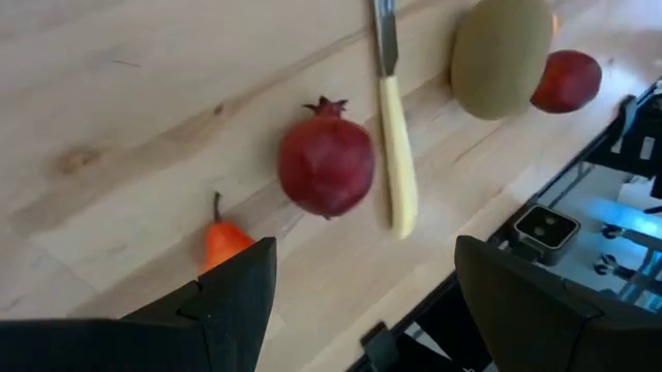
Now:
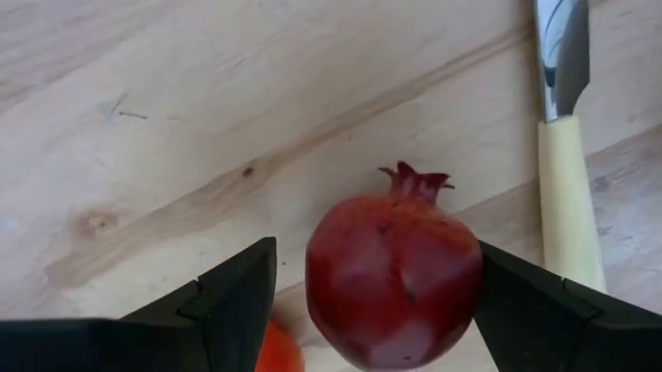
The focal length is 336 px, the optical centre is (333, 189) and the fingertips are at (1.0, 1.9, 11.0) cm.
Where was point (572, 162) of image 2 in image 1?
[396, 101]
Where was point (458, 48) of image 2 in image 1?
[338, 35]
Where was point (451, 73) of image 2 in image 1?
[335, 50]
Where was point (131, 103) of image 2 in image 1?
[127, 54]
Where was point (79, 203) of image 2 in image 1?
[64, 141]
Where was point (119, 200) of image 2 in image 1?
[104, 138]
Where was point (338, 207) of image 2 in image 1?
[298, 125]
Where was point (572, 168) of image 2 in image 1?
[396, 104]
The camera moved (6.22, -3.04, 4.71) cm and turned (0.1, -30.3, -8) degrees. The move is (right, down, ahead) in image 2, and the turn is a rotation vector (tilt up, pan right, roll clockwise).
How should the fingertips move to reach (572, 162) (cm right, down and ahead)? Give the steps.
In image 1: (396, 101)
Lens distortion: small
Corrected for the turn = (396, 101) rotated by (-0.1, 30.3, 8) degrees = (641, 102)
Parallax in x = 641 − 572 = 69 px
Pixels from centre = 641 − 333 = 308 px
Depth = (focal length × move right − pixels from centre × move ahead) / parallax = (336 × 6.22 − 308 × 4.71) / 69 = (2089.92 − 1450.68) / 69 = 639.24 / 69 = 9.3 cm
Right of the camera = (x − centre x) × depth / focal length = (572 − 333) × 9.3 / 336 = 6.6 cm
Down from the camera = (y − centre y) × depth / focal length = (162 − 189) × 9.3 / 336 = -0.7 cm
Offset = (right, down, depth) − fingertips = (6.6, -0.7, 9.3) − (1.0, 1.9, 11.0) = (5.6, -2.6, -1.7) cm
If I closed now, would that point be between the fingertips? no
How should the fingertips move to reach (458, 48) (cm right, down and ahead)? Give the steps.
In image 1: (338, 35)
Lens distortion: small
Corrected for the turn = (338, 35) rotated by (-0.1, 30.3, 8) degrees = (563, 23)
Parallax in x = 563 − 458 = 105 px
Pixels from centre = 563 − 333 = 230 px
Depth = (focal length × move right − pixels from centre × move ahead) / parallax = (336 × 6.22 − 230 × 4.71) / 105 = (2089.92 − 1083.3) / 105 = 1006.62 / 105 = 9.6 cm
Right of the camera = (x − centre x) × depth / focal length = (458 − 333) × 9.6 / 336 = 3.6 cm
Down from the camera = (y − centre y) × depth / focal length = (48 − 189) × 9.6 / 336 = -4.0 cm
Offset = (right, down, depth) − fingertips = (3.6, -4.0, 9.6) − (1.0, 1.9, 11.0) = (2.6, -5.9, -1.4) cm
If I closed now, would that point be between the fingertips? no
